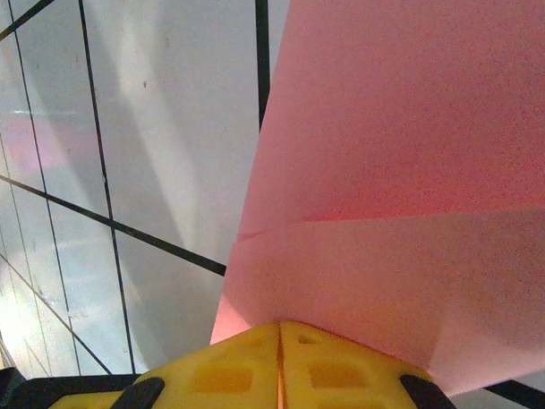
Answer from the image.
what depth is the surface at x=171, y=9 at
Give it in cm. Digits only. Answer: 10
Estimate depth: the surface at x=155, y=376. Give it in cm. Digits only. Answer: 6
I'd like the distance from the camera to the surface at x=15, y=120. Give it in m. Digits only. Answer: 0.24
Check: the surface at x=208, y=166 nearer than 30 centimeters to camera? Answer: yes
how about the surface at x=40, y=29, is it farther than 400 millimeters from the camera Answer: no
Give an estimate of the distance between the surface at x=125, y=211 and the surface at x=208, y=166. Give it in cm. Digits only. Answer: 6
